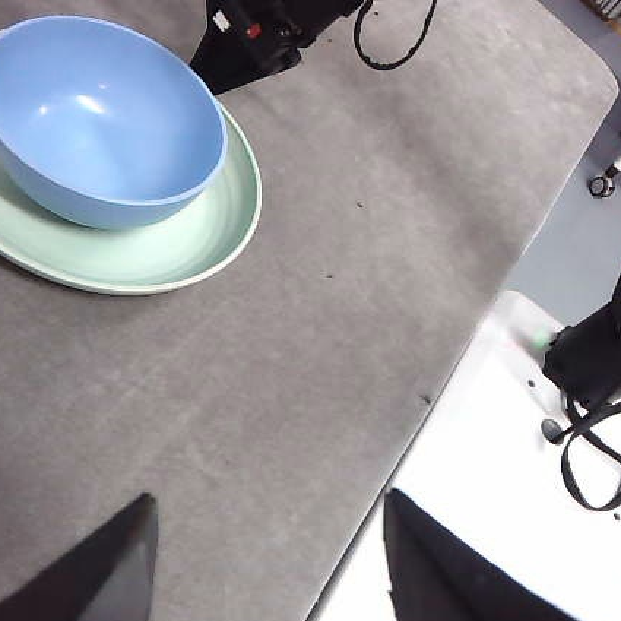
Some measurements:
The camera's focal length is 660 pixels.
Question: If the two vertical halves of the frame changed places, would the blue bowl seen at (107, 127) be found to the right of the centre line?
Answer: Yes.

Question: Suppose a half-photo thumbnail must include the part of the green plate seen at (162, 256). Which half, left or right, should it show?
Answer: Left.

